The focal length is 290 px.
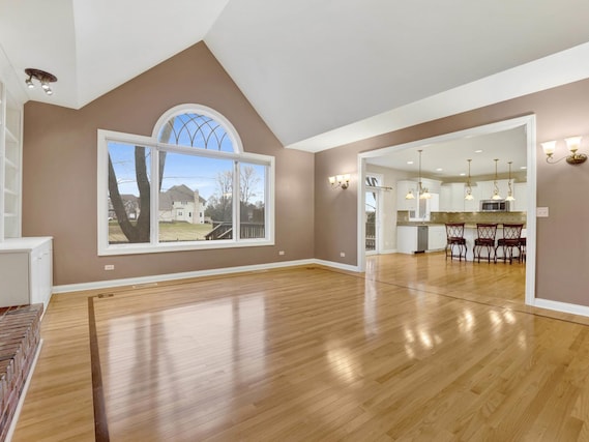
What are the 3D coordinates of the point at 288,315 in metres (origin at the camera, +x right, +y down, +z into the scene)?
(-0.06, 1.11, 3.39)

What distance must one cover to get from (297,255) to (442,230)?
5.92 m

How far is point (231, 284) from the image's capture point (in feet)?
16.3

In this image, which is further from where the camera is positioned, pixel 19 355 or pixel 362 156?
pixel 362 156

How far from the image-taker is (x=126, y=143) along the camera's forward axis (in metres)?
4.96

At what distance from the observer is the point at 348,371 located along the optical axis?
211 centimetres

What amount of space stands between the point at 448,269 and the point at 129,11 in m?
6.94

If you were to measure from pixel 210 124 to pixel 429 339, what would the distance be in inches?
207

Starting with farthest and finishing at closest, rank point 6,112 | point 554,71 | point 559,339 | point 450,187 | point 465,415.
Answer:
1. point 450,187
2. point 6,112
3. point 554,71
4. point 559,339
5. point 465,415

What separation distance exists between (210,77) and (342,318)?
16.6 feet

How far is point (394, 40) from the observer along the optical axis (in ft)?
11.4

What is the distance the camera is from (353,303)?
3826 millimetres

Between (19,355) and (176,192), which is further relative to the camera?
(176,192)

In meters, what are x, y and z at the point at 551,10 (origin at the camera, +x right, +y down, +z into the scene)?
(2.37, -1.94, 2.54)

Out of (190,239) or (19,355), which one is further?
(190,239)

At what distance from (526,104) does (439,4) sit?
6.04ft

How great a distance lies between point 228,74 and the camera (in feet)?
19.2

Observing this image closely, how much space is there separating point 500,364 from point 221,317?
8.90ft

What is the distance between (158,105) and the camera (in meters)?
5.13

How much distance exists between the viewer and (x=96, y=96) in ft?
14.9

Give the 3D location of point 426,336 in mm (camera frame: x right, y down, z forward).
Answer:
(1280, 1115, 2706)

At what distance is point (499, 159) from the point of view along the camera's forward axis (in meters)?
7.85

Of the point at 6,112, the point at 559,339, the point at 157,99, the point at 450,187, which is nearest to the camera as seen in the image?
the point at 559,339
